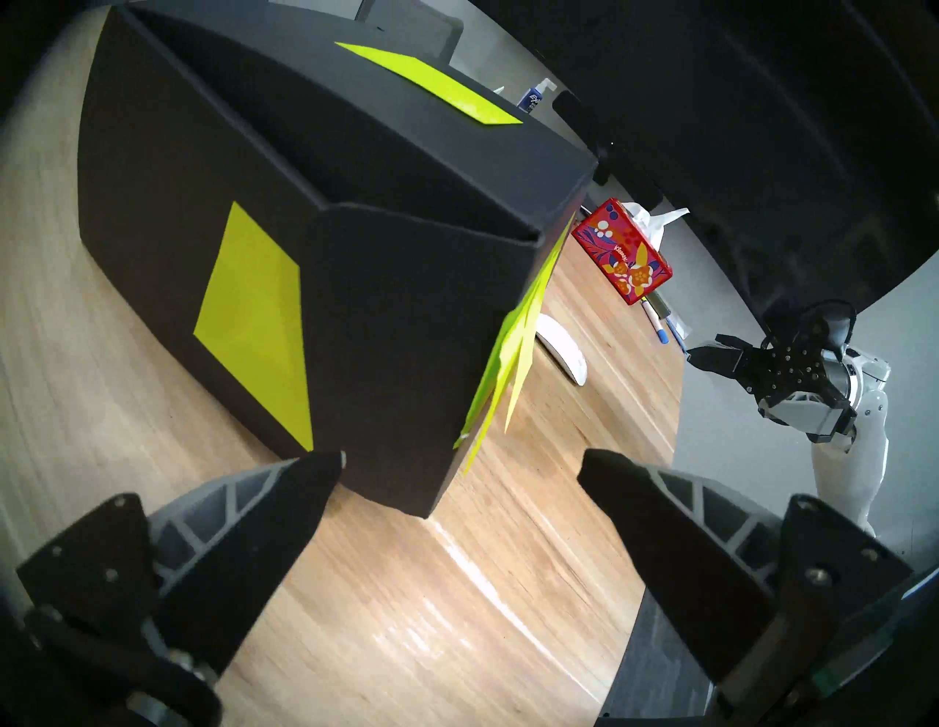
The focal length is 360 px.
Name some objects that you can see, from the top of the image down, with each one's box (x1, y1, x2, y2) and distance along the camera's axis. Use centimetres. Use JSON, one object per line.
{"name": "gray chair", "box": [355, 0, 464, 63], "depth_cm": 94.8}
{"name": "black box", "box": [78, 2, 595, 516], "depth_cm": 8.3}
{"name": "yellow sticky note", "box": [336, 42, 523, 125], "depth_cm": 15.2}
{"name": "blue marker pen", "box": [517, 78, 557, 113], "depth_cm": 100.3}
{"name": "red tissue box", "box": [573, 198, 673, 305], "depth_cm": 79.3}
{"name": "yellow sticky note", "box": [194, 203, 313, 451], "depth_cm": 12.9}
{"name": "white computer mouse", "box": [536, 314, 587, 386], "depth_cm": 46.2}

